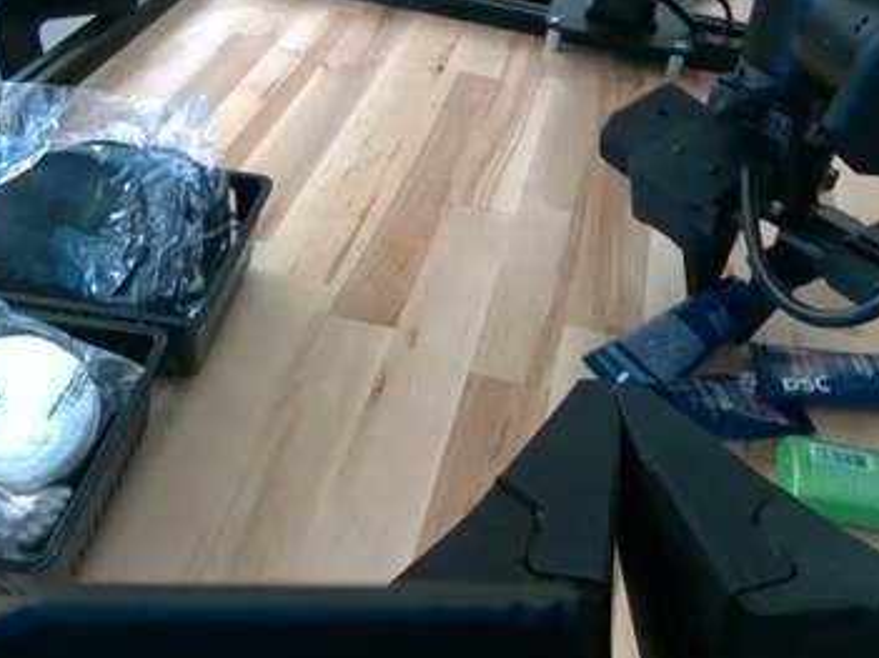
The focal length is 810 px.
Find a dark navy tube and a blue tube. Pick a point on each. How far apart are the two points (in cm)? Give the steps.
Dark navy tube: at (714, 399), depth ≈ 41.7 cm
Blue tube: at (719, 313), depth ≈ 44.7 cm
Difference in the image plane ≈ 4.4 cm
Depth difference = 44.7 − 41.7 = 3.0 cm
Straight-line distance = √(difference in the image plane² + depth difference²) = √(4.4² + 3.0²) = 5.3 cm
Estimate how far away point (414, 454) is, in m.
0.388
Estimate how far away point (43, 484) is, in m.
0.319
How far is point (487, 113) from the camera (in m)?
0.625
